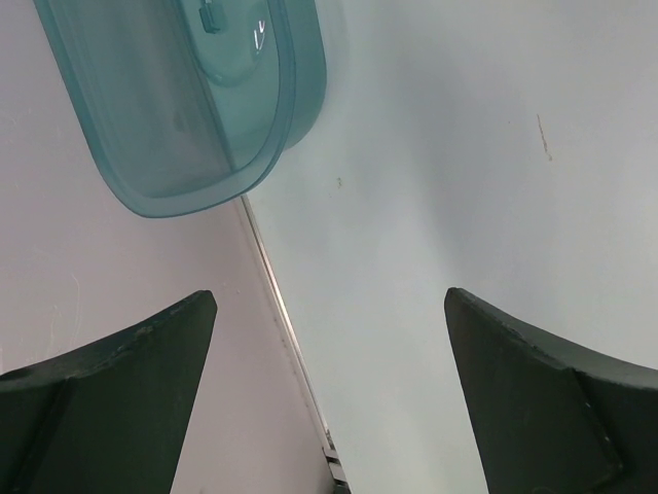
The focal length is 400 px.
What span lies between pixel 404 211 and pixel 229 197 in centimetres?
11.7

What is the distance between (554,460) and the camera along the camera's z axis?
78mm

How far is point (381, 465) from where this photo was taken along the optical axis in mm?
371

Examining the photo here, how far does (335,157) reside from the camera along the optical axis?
0.296 meters

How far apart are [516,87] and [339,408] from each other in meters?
0.305

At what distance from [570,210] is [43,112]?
0.397 m

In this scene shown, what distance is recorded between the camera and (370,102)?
26.5cm

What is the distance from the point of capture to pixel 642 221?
0.199 m

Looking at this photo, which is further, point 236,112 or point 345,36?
point 236,112

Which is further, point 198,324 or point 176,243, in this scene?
point 176,243

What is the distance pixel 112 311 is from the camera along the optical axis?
0.347m

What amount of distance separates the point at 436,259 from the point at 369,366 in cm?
12.2

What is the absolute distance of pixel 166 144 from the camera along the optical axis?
1.194 ft

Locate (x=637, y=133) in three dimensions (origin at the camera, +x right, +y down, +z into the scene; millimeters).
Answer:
(146, -56, 189)

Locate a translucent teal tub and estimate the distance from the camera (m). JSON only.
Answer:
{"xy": [185, 103], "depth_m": 0.365}

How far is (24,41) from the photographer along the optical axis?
32.7 cm

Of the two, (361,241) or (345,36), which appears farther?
(361,241)

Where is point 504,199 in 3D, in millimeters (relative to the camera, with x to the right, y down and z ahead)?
(101, -30, 234)
